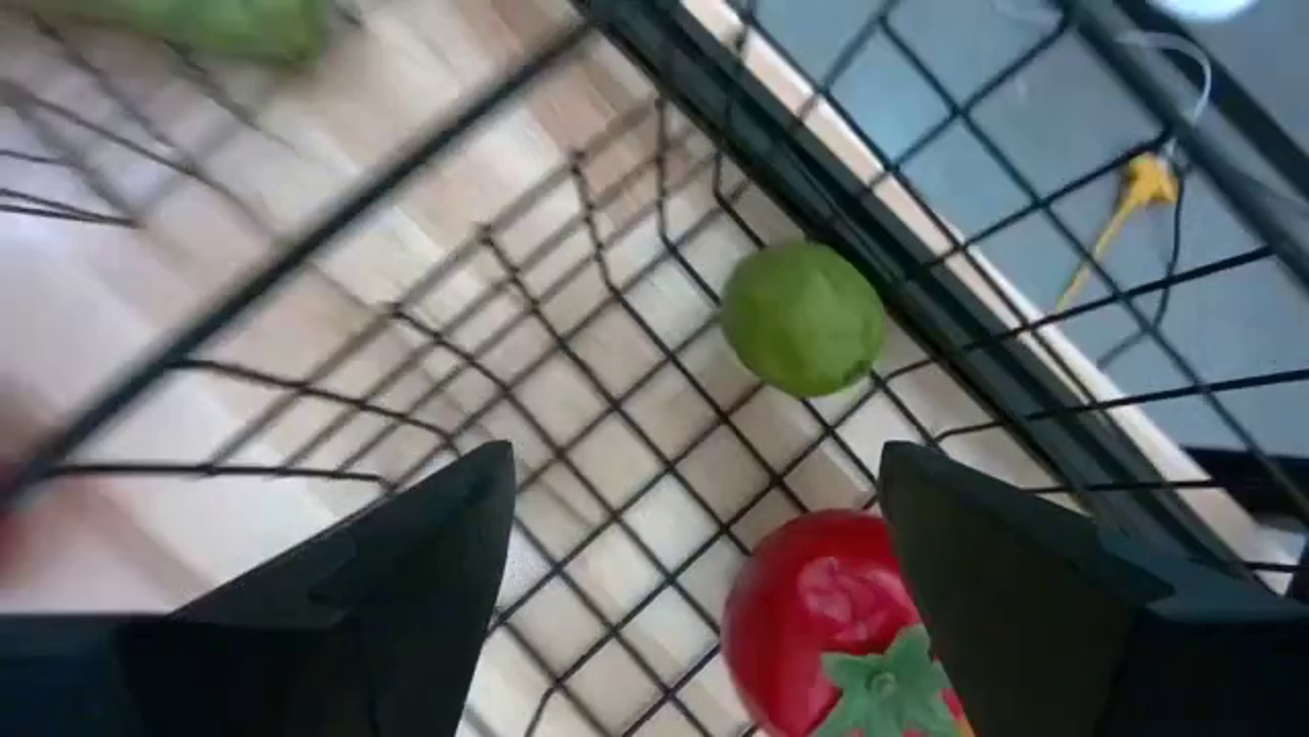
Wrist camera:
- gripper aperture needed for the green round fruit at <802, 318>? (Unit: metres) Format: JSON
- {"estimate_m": 0.051}
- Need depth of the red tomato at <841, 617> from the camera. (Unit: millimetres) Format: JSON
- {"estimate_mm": 170}
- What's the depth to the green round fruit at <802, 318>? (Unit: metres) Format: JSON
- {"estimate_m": 0.194}
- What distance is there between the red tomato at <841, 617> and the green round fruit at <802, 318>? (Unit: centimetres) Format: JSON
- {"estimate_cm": 8.2}
